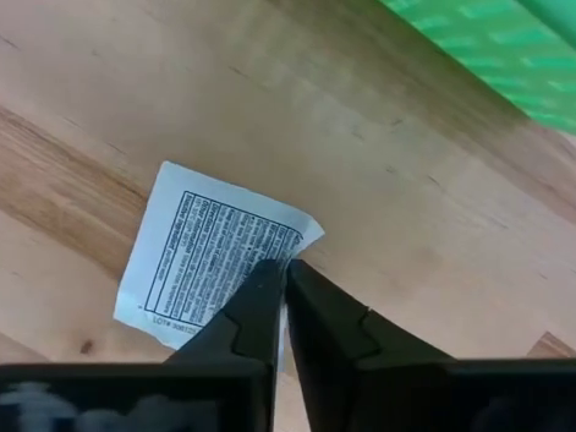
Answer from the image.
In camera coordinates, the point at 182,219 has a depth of 0.10 m.
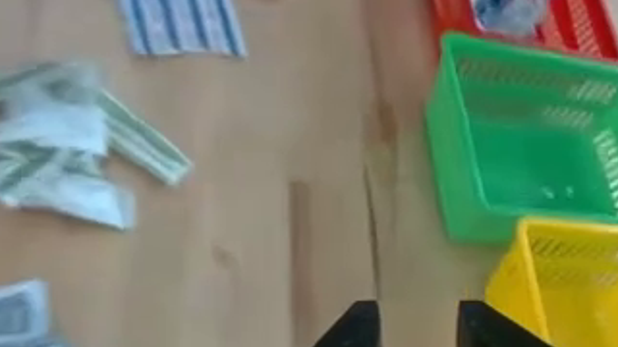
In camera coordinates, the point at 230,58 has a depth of 0.37 m.
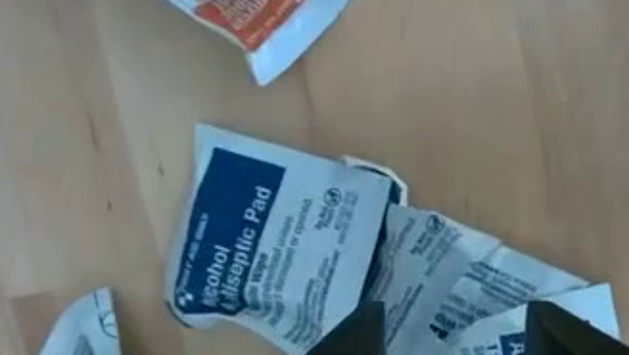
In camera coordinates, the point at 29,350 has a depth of 0.17 m.
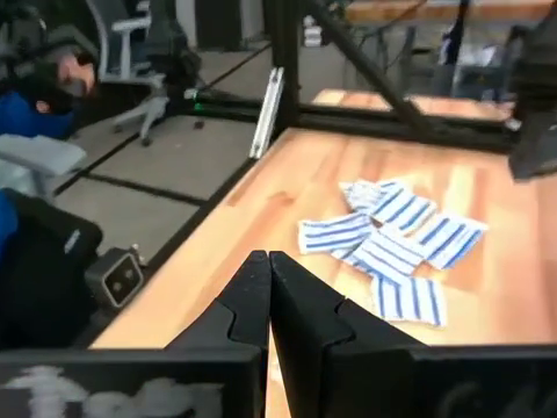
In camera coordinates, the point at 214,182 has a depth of 2.12 m.
